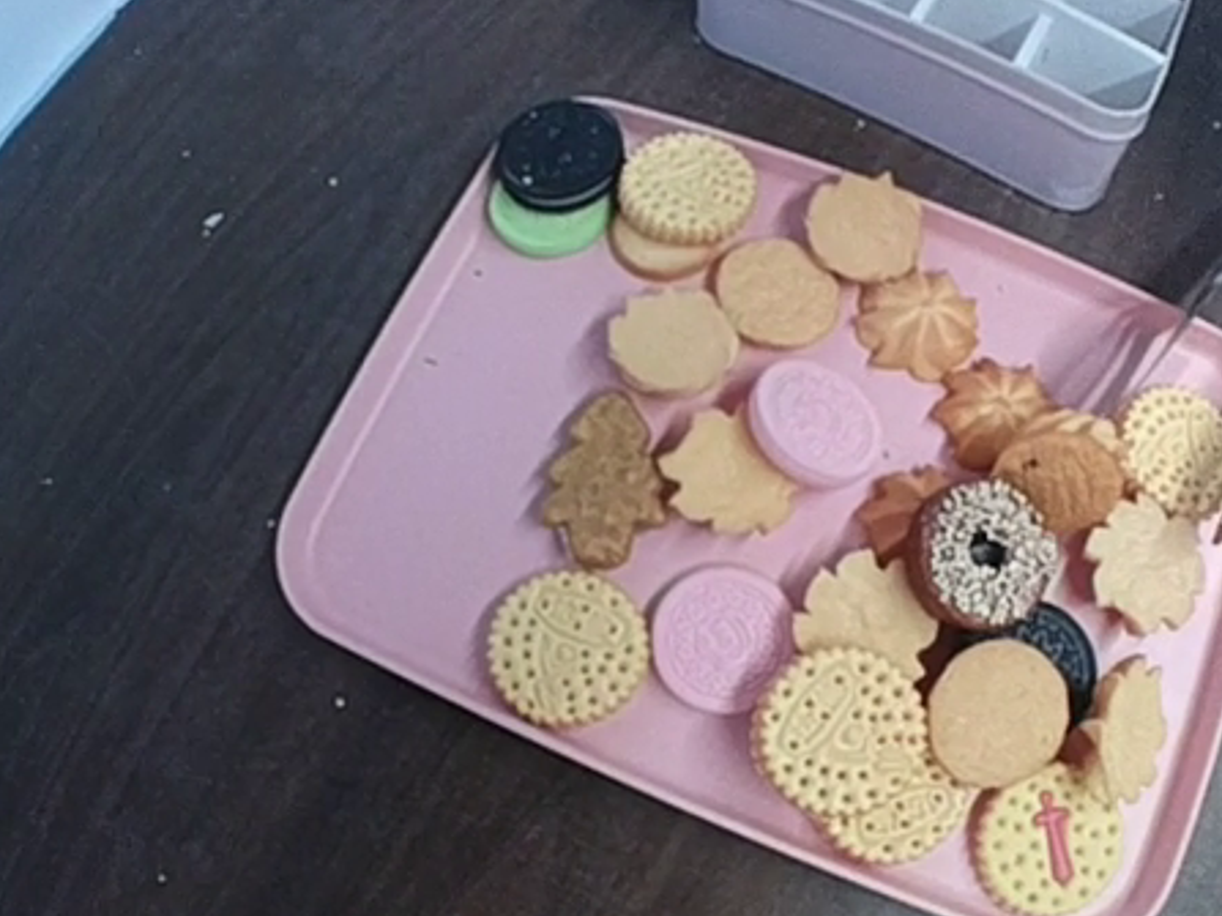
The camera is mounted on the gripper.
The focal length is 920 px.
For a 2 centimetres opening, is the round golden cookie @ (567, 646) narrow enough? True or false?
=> false
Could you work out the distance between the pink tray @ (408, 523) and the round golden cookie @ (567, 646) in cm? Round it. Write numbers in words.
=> seven centimetres
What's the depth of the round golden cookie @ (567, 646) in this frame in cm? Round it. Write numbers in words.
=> twenty-seven centimetres
